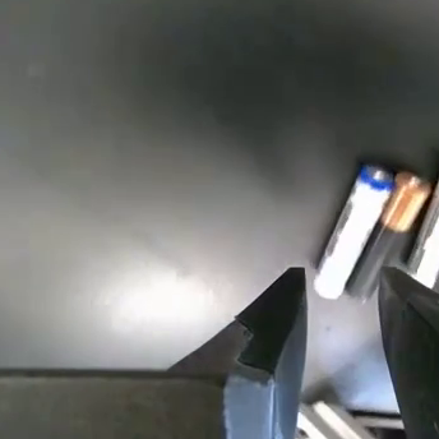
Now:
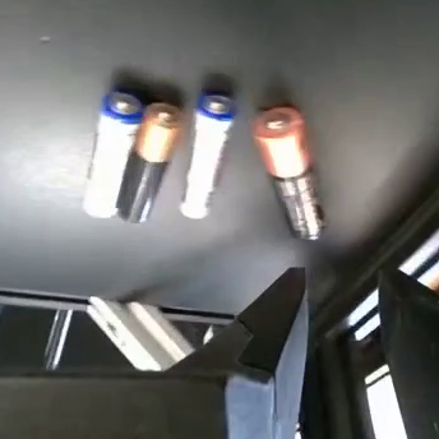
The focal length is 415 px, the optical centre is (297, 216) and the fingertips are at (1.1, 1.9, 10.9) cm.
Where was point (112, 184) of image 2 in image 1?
[349, 259]
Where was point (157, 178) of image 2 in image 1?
[395, 249]
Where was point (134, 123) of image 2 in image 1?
[387, 191]
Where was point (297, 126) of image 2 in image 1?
out of view
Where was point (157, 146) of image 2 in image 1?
[403, 213]
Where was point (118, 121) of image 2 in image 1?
[373, 191]
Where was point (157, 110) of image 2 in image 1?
[408, 176]
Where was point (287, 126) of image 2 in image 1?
out of view
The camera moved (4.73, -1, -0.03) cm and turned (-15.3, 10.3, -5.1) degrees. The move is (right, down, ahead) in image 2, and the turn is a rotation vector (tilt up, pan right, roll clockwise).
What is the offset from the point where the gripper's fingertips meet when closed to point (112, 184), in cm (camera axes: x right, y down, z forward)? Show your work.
In image 1: (349, 259)
Lens distortion: small
Without the rotation = (349, 259) rotated by (15.3, -10.3, 5.1) degrees = (275, 148)
Shift in x = 275 − 112 = 163 px
Pixels from centre = 275 − 297 = -22 px
Depth = (focal length × move right − pixels from centre × move ahead) / shift = (415 × 4.73 − (-22) × (-0.03)) / 163 = (1962.95 − 0.66) / 163 = 1962.29 / 163 = 12.0 cm
Right of the camera = (x − centre x) × depth / focal length = (112 − 297) × 12.0 / 415 = -5.3 cm
Down from the camera = (y − centre y) × depth / focal length = (184 − 216) × 12.0 / 415 = -0.9 cm
From the fingertips = (right, down, depth) − fingertips = (-5.3, -0.9, 12.0) − (1.1, 1.9, 10.9) = (-6.4, -2.8, 1.1) cm
Between the fingers? no
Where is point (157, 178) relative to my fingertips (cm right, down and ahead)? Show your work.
In image 1: (395, 249)
Lens distortion: small
Without the rotation = (395, 249) rotated by (15.3, -10.3, 5.1) degrees = (321, 143)
Shift in x = 321 − 157 = 164 px
Pixels from centre = 321 − 297 = 24 px
Depth = (focal length × move right − pixels from centre × move ahead) / shift = (415 × 4.73 − 24 × (-0.03)) / 164 = (1962.95 − (-0.72)) / 164 = 1963.67 / 164 = 12.0 cm
Right of the camera = (x − centre x) × depth / focal length = (157 − 297) × 12.0 / 415 = -4.0 cm
Down from the camera = (y − centre y) × depth / focal length = (178 − 216) × 12.0 / 415 = -1.1 cm
From the fingertips = (right, down, depth) − fingertips = (-4.0, -1.1, 12.0) − (1.1, 1.9, 10.9) = (-5.1, -3.0, 1.1) cm
Between the fingers? no
